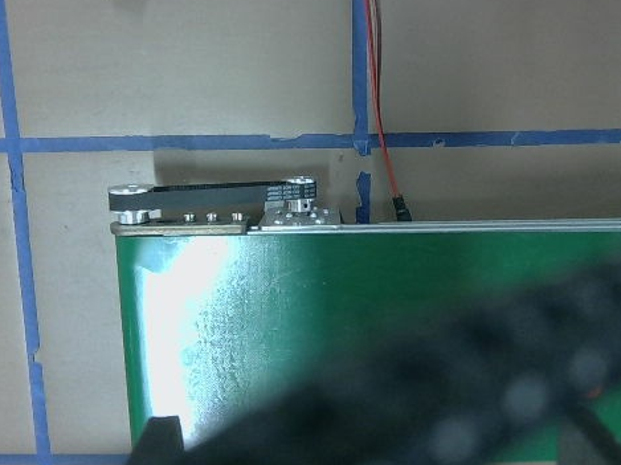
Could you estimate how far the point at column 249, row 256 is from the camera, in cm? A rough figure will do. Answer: roughly 37cm
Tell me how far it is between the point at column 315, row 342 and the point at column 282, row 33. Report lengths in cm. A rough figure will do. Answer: roughly 20cm
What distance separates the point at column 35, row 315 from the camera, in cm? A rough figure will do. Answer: roughly 45cm
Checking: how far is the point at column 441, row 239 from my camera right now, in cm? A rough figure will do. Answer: roughly 36cm
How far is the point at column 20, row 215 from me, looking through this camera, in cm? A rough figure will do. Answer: roughly 43cm
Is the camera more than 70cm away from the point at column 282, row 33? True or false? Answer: false
